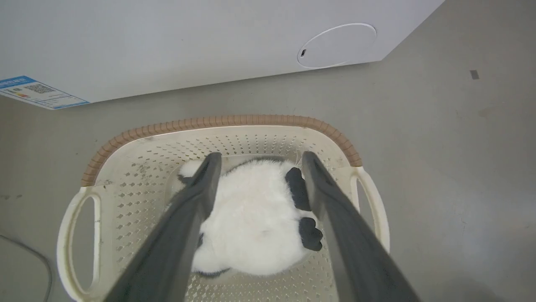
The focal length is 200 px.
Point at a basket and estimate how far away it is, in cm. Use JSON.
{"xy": [132, 165], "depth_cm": 26.6}
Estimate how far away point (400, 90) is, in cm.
38.7
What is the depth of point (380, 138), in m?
0.37
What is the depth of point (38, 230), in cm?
35.6
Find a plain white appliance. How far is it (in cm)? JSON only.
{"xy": [95, 50], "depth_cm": 23.1}
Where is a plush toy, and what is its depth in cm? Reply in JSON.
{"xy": [259, 233], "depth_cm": 23.8}
